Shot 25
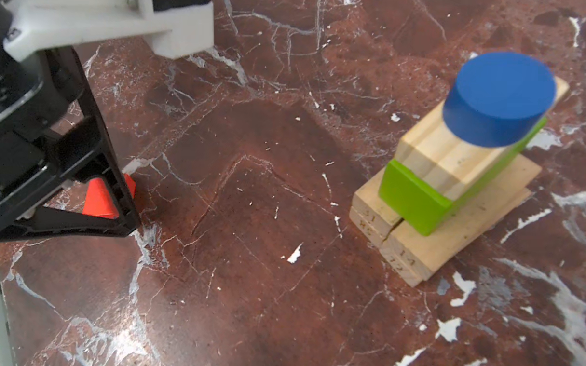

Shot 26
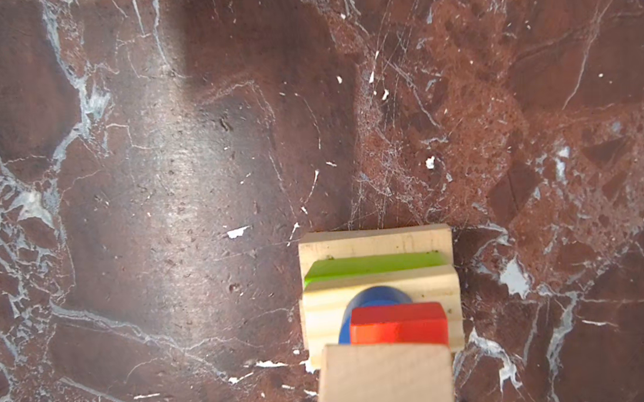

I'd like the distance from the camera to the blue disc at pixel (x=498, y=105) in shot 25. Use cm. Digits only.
12.9
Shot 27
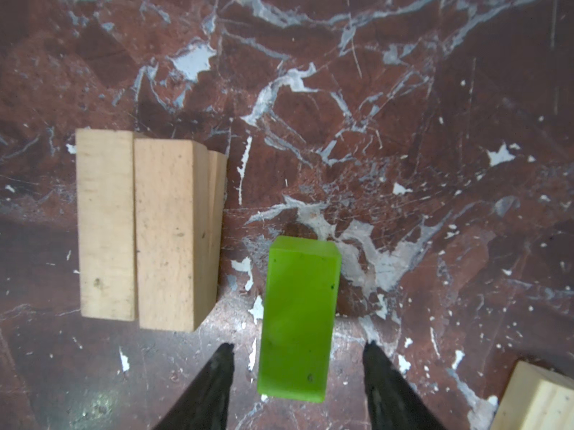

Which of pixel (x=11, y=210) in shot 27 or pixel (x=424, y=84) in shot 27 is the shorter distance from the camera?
pixel (x=424, y=84) in shot 27
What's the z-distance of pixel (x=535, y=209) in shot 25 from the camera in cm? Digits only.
20.7
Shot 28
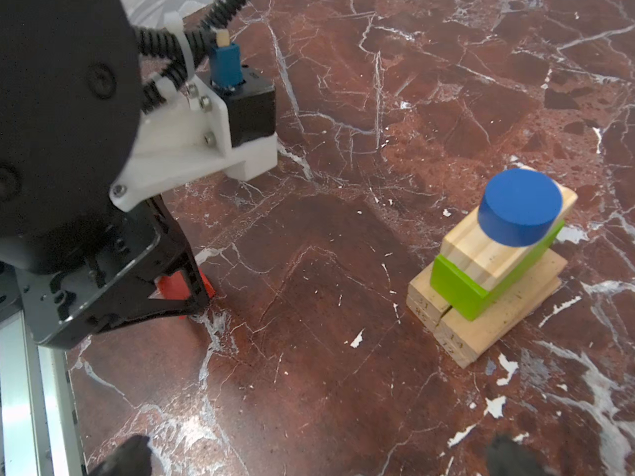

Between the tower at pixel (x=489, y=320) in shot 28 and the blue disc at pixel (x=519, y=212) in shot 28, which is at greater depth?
tower
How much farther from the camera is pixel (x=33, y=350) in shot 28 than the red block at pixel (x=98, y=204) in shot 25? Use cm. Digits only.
4.8
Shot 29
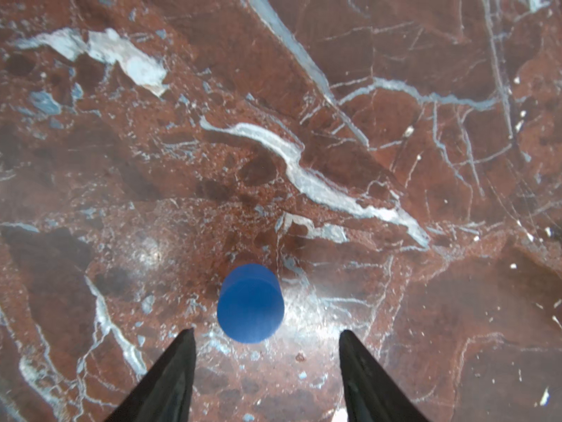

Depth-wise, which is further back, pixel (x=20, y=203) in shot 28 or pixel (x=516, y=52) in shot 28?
pixel (x=516, y=52) in shot 28
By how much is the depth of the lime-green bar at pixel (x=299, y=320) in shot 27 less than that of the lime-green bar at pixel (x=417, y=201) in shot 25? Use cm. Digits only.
5.7
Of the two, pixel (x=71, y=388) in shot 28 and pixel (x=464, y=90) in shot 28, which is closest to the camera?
pixel (x=71, y=388) in shot 28
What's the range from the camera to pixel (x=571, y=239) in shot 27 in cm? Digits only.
11.5
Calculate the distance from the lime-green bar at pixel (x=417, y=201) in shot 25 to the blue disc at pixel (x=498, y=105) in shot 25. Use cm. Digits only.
4.6
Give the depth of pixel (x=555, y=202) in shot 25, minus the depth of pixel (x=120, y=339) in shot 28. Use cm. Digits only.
-3.7
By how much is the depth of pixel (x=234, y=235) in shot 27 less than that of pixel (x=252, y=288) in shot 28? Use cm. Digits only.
12.0
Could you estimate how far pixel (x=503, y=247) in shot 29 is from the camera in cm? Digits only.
13.8
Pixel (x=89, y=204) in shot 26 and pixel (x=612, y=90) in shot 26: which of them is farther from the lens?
pixel (x=89, y=204) in shot 26
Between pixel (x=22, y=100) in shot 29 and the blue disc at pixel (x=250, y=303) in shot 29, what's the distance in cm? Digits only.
12.1
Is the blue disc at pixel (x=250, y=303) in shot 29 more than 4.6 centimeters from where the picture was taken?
Yes
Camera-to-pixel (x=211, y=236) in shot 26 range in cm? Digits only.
23.5
